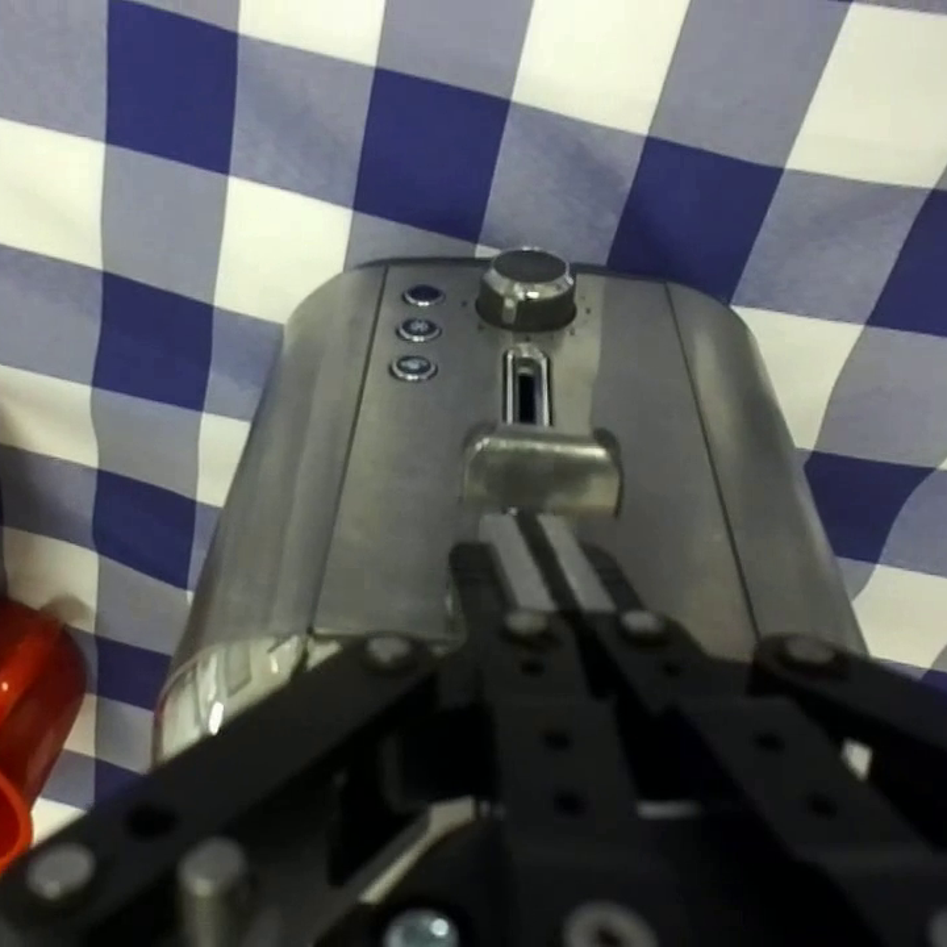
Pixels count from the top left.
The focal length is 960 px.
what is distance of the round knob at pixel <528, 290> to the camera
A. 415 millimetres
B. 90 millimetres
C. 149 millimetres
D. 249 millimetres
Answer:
D. 249 millimetres
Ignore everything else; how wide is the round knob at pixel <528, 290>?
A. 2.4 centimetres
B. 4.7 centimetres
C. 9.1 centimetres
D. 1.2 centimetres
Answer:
A. 2.4 centimetres
